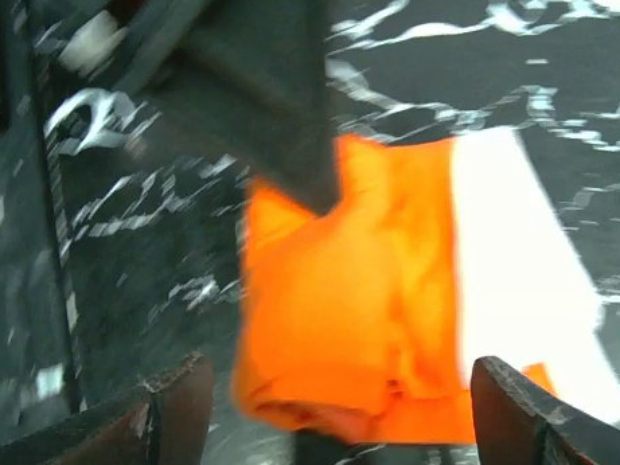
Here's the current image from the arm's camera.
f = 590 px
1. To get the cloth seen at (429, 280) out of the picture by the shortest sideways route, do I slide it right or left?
right
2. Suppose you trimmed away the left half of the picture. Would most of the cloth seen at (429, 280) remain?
yes
